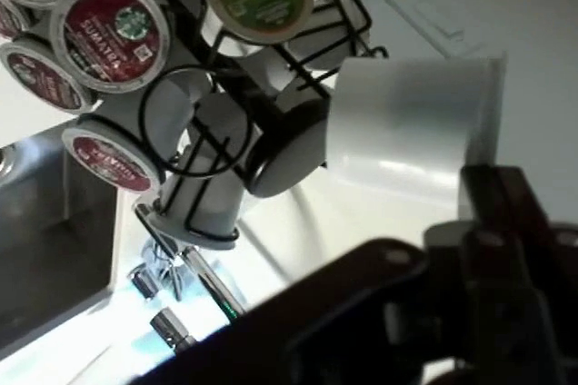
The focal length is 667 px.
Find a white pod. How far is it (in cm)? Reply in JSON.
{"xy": [409, 122], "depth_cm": 17.5}
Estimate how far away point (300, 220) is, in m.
0.90
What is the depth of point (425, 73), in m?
0.18
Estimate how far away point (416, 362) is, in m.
0.12
